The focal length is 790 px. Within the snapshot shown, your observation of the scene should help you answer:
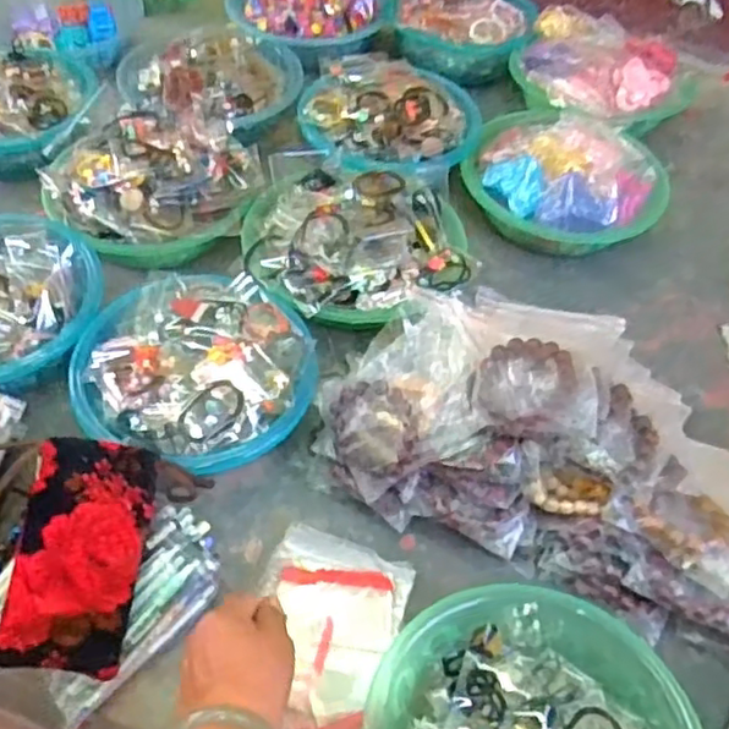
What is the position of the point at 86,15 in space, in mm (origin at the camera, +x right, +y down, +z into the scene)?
(-409, -512, 1156)

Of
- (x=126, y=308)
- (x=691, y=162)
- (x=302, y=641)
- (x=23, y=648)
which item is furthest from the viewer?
(x=691, y=162)

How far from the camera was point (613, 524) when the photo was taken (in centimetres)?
67.2

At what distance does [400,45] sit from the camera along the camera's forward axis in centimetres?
118.3

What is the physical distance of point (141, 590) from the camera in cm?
60.7

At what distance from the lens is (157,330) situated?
0.743 metres

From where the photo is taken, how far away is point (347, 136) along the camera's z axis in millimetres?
968

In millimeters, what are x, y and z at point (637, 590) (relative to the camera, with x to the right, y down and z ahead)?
(226, 188, 668)

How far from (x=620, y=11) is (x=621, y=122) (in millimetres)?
386

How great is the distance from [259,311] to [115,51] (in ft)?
1.969

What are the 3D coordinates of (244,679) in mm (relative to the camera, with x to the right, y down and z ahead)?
(-73, 190, 469)

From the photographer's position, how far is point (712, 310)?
0.964 m

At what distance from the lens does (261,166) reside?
35.58 inches

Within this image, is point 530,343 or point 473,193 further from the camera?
point 473,193

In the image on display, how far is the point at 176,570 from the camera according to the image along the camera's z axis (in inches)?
24.70

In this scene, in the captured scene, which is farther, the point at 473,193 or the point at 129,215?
the point at 473,193

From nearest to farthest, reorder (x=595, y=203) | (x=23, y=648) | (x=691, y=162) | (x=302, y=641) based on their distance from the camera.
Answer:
(x=23, y=648) → (x=302, y=641) → (x=595, y=203) → (x=691, y=162)

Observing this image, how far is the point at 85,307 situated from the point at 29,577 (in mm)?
295

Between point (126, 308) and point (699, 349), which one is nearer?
point (126, 308)

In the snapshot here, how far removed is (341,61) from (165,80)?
23.8 cm

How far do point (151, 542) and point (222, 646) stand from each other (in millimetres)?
173

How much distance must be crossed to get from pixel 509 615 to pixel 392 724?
12.7 cm

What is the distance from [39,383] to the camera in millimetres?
787
